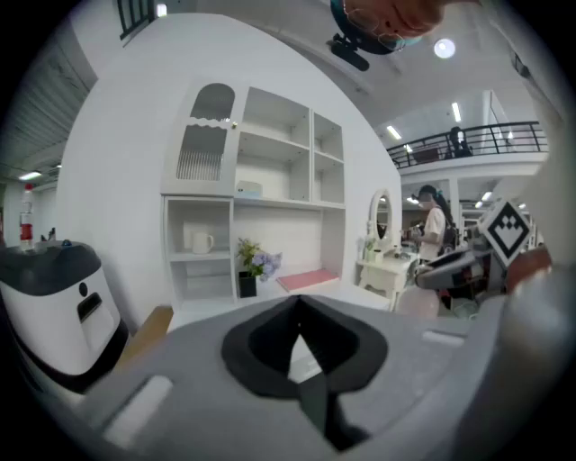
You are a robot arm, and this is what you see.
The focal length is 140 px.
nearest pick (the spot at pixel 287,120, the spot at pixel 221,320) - The spot at pixel 221,320.
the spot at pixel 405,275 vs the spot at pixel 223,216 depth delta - 16.2 inches.
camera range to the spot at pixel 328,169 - 40.0 inches.
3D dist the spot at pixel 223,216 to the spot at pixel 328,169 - 33.2 inches.
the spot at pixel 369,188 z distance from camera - 58.9 inches.
